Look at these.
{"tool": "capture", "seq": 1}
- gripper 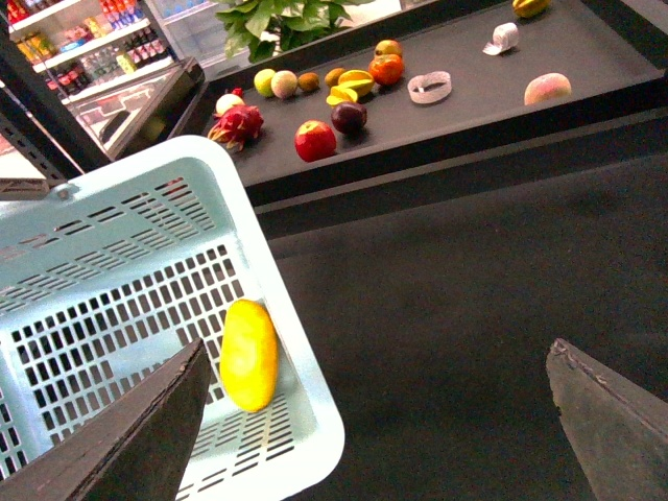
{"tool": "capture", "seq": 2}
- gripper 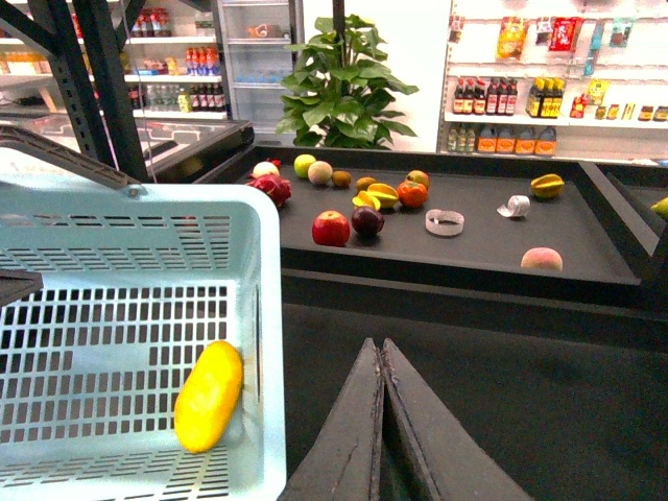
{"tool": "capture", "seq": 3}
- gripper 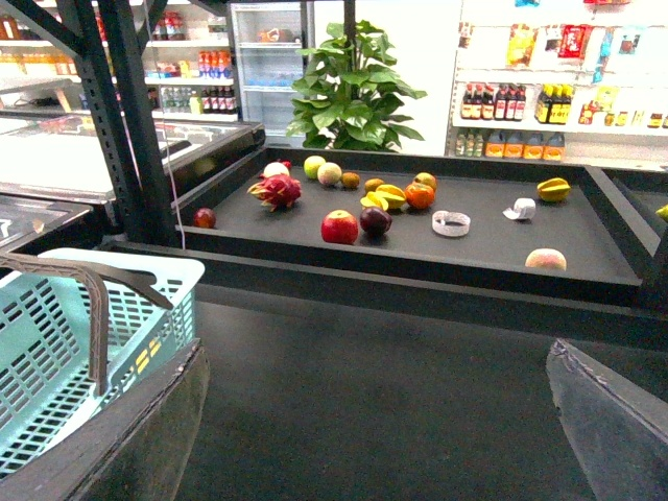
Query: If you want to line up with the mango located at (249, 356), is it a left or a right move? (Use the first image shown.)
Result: Left
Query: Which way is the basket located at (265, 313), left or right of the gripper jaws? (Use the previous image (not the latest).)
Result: Left
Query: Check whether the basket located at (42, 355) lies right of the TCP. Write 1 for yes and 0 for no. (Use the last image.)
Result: 0
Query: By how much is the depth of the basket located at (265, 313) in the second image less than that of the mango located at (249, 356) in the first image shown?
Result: 0.076 m
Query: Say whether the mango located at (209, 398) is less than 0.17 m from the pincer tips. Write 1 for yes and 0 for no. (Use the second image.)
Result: 0
